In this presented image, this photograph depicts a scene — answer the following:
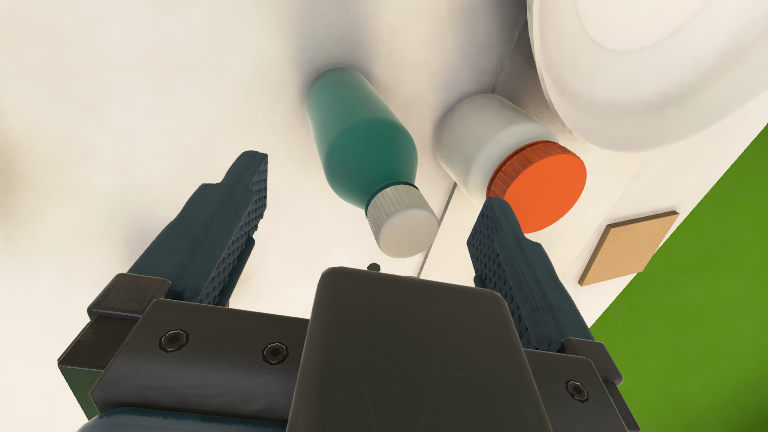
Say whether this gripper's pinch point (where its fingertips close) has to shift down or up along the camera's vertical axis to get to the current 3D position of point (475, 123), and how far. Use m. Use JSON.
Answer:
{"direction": "up", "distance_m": 0.054}

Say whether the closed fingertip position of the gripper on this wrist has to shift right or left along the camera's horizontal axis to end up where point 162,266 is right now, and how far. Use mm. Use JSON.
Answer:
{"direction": "left", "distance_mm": 51}

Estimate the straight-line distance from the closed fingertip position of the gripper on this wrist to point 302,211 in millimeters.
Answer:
133

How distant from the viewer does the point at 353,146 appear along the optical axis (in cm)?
14.8

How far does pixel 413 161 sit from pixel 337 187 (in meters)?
0.036

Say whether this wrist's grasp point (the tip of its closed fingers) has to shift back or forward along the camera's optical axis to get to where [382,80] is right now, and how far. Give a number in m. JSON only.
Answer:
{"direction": "forward", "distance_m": 0.075}

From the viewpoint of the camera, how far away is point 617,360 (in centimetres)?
103.3

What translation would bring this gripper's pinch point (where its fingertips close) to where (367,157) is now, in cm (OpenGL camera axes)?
(-0.3, 1.8, 1.4)

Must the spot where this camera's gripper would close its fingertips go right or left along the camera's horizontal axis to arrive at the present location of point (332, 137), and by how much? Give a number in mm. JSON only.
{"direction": "left", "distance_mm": 19}

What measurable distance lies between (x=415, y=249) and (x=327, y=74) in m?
0.132

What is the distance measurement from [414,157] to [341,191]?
0.119ft

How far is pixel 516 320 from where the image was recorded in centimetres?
11.3

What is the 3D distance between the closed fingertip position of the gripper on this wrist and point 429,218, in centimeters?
3.9

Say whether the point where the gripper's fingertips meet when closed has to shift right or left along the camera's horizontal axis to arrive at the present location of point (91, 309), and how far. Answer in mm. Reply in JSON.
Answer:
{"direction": "left", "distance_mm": 57}

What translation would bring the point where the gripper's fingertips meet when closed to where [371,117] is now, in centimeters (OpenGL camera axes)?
(-0.2, 3.7, 0.3)

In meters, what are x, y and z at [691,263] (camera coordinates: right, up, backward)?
(0.759, -0.117, -0.868)

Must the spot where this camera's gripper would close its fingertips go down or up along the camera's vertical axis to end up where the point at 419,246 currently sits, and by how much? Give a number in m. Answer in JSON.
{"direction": "down", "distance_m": 0.018}

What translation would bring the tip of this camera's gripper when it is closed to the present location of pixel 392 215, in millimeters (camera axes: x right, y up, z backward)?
(7, -6, 38)

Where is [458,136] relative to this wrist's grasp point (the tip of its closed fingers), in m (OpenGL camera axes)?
(0.054, 0.048, -0.081)

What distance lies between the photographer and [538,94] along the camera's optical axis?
267 millimetres
